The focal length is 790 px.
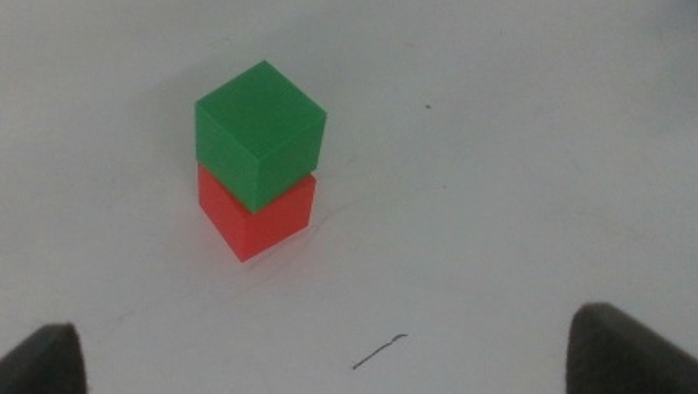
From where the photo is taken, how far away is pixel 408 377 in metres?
0.456

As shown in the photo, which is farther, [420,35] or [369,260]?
[420,35]

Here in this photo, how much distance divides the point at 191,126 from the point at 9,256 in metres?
0.146

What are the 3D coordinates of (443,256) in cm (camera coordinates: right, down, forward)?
(6.0, 3.8, 50.4)

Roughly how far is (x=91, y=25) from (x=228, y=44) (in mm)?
104

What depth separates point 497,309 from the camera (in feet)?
1.596

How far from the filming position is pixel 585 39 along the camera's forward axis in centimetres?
62.7

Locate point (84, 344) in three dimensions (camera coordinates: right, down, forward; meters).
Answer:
(-0.150, 0.083, 0.447)

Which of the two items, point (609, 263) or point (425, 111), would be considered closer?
point (609, 263)

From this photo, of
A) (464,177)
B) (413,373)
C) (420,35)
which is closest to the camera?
(413,373)

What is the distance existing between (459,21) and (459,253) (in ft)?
0.695

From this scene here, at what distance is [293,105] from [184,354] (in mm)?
155

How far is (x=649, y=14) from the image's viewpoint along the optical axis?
64.9 cm

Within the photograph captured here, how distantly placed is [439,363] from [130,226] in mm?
207

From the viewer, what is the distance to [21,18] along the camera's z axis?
0.586 m

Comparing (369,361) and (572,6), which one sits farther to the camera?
(572,6)

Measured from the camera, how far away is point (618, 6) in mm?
652

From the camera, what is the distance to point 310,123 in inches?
16.36

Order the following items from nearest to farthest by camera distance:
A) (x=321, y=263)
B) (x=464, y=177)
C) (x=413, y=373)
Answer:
(x=413, y=373), (x=321, y=263), (x=464, y=177)

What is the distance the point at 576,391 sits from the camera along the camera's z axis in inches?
4.62

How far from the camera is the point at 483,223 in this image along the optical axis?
1.708ft

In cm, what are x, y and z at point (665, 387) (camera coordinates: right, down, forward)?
(3.6, 2.2, 9.3)

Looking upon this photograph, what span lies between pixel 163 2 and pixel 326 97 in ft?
0.513
